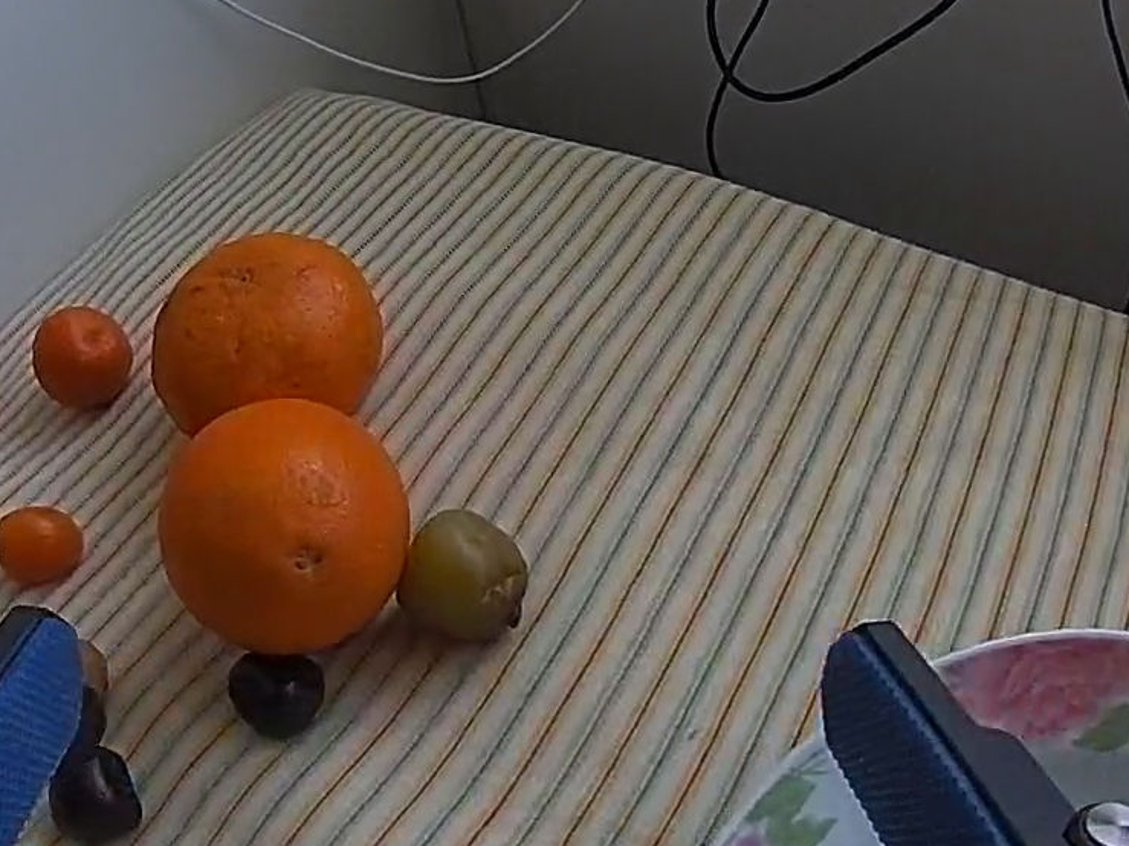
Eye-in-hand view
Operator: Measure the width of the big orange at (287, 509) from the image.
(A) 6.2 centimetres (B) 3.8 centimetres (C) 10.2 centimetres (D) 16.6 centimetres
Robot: A
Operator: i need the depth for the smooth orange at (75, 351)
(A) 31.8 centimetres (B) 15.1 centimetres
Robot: A
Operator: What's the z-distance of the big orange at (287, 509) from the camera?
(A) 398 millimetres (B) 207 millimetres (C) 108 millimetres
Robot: B
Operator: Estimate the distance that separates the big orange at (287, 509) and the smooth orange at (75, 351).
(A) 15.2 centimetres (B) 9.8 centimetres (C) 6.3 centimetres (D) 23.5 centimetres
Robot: A
